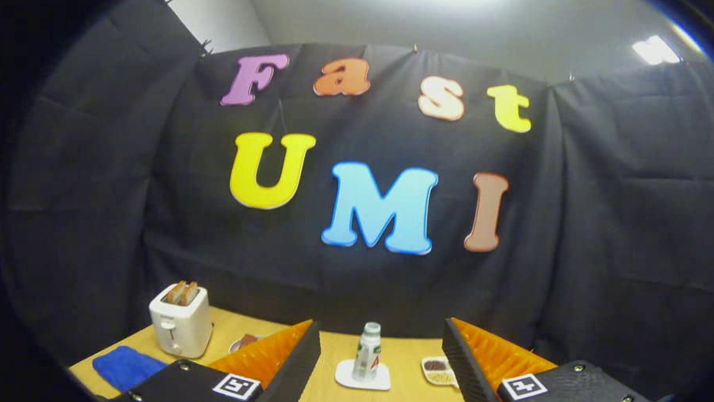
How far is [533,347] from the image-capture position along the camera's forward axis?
65.7 cm

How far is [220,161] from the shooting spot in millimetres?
827

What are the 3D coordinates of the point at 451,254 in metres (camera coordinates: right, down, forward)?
(0.299, 0.195, 0.766)

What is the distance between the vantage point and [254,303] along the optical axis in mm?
782

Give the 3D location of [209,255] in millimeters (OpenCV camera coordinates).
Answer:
(-536, 207, 800)

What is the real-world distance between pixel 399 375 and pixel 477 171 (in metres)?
0.750

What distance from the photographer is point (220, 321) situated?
0.702 m

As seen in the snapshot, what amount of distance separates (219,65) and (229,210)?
0.759m

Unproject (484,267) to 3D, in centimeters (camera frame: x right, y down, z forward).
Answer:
(42.1, 25.0, 75.7)

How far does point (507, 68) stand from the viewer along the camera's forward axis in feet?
2.788

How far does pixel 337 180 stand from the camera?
80.2 centimetres

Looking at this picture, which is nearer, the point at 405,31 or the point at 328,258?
the point at 328,258

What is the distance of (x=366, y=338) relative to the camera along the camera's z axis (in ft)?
1.567

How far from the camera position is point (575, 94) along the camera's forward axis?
2.119ft

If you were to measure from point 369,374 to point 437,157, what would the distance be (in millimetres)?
740

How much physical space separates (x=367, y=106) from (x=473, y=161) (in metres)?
0.411

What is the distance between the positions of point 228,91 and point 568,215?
4.508 ft

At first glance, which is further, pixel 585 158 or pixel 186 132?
pixel 186 132

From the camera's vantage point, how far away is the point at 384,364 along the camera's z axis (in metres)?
0.575

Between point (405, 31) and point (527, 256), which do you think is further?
point (405, 31)

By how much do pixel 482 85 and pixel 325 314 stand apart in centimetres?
110.4
